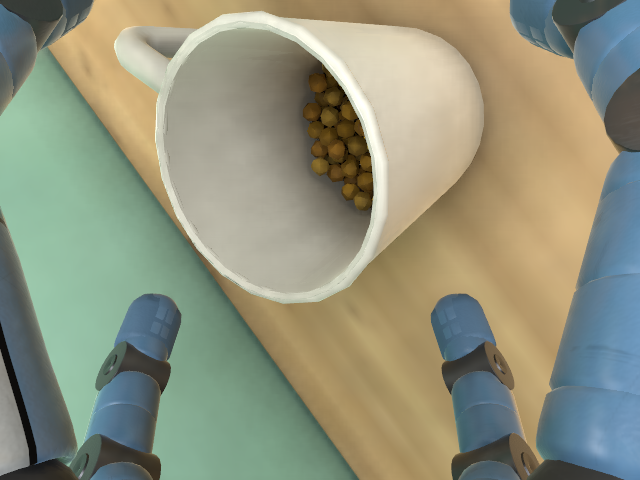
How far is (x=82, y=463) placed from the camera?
0.12 m

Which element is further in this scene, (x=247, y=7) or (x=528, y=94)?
(x=247, y=7)

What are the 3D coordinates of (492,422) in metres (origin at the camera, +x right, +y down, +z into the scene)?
(0.047, 0.049, 0.134)

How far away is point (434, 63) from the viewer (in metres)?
0.17

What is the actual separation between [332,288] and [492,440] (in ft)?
0.19

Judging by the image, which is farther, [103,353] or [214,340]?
[214,340]

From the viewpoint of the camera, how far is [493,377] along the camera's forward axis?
0.15 m

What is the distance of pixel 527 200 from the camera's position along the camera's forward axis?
0.666 feet

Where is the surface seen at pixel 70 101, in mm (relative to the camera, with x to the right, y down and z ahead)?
(-172, -96, 343)

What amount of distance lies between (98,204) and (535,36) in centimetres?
28.4

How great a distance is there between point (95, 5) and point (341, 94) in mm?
195

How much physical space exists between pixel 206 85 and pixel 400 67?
0.06 m

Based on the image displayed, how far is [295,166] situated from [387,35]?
0.07m

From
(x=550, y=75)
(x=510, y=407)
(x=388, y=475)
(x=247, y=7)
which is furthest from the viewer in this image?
(x=388, y=475)

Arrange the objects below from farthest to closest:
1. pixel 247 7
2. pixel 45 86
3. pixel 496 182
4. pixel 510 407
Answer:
1. pixel 45 86
2. pixel 247 7
3. pixel 496 182
4. pixel 510 407

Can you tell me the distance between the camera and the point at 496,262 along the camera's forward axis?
220 mm

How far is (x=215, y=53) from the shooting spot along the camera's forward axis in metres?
0.15

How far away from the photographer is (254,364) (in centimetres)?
32.5

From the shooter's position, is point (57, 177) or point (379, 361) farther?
point (57, 177)

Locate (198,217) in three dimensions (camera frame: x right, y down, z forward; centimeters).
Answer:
(-4.2, -0.8, 17.3)

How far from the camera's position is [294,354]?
316 mm

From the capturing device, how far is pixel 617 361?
0.154 ft

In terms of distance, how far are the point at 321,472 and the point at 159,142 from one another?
0.24 metres
